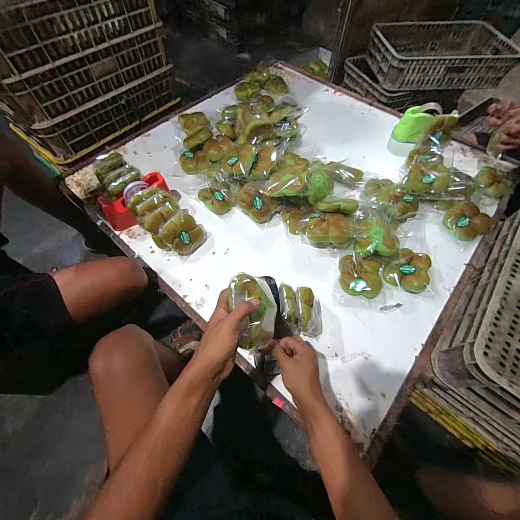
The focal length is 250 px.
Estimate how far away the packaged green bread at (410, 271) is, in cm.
66.7
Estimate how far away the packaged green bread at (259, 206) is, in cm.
76.4
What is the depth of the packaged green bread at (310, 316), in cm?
59.1
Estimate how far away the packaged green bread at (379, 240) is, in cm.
66.7
